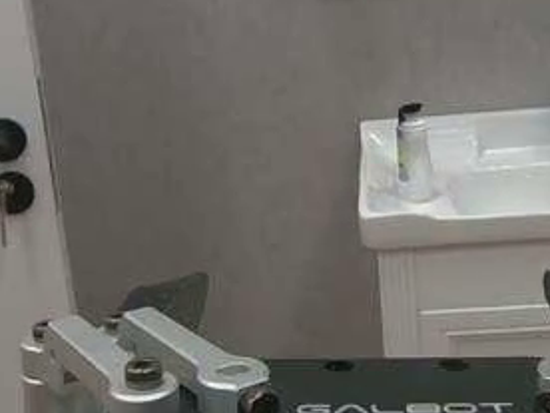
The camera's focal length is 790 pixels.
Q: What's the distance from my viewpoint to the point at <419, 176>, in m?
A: I'd estimate 1.15 m.
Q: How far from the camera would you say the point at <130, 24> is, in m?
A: Approximately 1.43 m.
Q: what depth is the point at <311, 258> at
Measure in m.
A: The depth is 1.54 m.
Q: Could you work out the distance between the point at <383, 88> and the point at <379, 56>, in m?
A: About 0.06 m, straight-line.
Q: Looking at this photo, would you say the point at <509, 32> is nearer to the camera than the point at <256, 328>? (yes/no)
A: yes
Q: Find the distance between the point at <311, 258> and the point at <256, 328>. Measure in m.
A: Roughly 0.19 m.
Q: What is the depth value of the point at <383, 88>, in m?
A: It's roughly 1.42 m from the lens.
